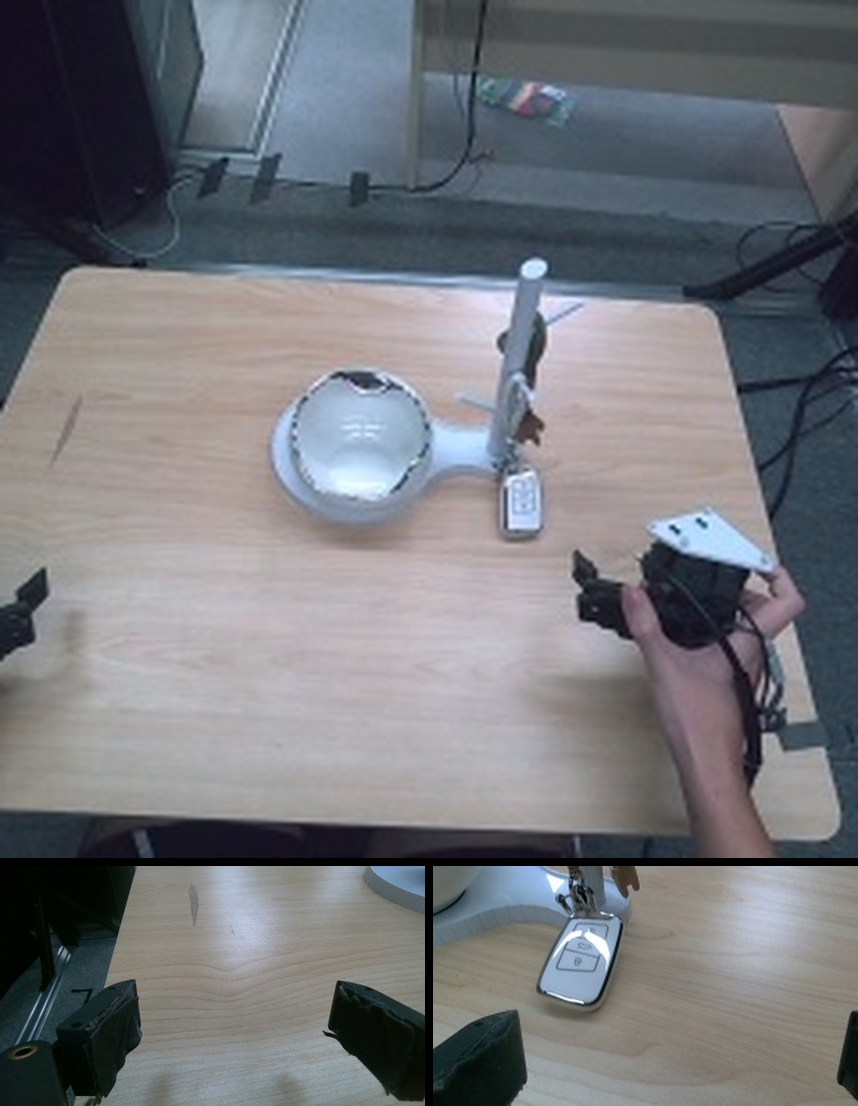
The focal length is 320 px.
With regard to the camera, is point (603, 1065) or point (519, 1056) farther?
point (603, 1065)

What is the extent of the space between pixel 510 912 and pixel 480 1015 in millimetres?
90

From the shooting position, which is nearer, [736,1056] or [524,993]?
[736,1056]

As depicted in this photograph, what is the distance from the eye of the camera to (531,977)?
220 millimetres

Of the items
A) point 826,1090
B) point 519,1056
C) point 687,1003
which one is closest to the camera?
point 519,1056

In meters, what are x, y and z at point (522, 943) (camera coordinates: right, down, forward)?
(-0.091, -0.031, 0.241)

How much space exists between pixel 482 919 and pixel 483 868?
64 mm

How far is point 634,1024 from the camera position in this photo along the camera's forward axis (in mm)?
196

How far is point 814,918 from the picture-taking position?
0.867 ft

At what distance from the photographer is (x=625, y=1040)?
189 millimetres

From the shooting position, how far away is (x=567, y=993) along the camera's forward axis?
0.190 metres

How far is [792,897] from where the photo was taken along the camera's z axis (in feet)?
0.924

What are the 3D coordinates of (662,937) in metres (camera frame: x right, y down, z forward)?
(0.013, -0.037, 0.246)

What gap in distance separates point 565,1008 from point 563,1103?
0.062 metres

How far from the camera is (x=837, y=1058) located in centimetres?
18.1

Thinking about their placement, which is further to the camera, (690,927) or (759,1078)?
(690,927)

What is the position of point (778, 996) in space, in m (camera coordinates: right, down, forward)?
(0.089, 0.007, 0.211)

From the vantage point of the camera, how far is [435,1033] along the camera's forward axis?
191 millimetres

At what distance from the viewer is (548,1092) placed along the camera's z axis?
6.63 inches

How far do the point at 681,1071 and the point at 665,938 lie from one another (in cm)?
10.9

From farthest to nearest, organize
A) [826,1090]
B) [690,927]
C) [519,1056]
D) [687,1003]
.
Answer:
[690,927]
[687,1003]
[826,1090]
[519,1056]

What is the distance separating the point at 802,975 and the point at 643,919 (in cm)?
12.7

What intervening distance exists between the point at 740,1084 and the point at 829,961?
0.127 m
